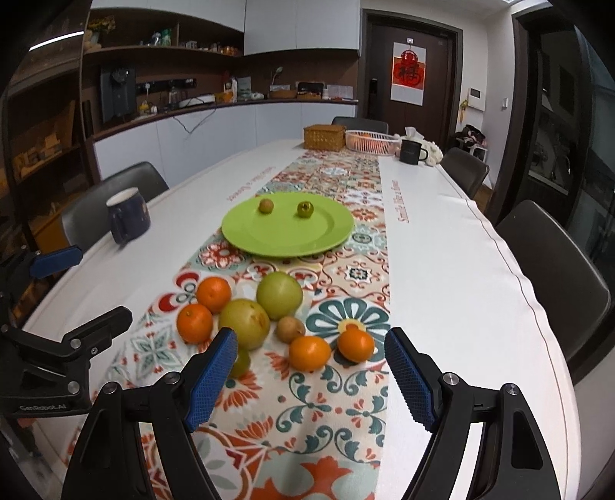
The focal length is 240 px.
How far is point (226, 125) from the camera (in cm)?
143.7
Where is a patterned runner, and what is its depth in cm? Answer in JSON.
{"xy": [285, 433], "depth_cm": 15.6}
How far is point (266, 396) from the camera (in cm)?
18.2
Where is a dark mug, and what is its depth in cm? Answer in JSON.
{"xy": [129, 215], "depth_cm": 34.2}
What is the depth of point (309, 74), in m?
1.69
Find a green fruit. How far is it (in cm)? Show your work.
Location: (278, 292)
Edge pixels: (265, 276), (293, 313)
Size in pixels = sqrt((293 - 265)^2 + (313 - 276)^2) = 46 px
True size ≈ 4.7 cm
Distance = focal length * true size / size in pixels = 240 * 4.7 / 46 = 24.5 cm
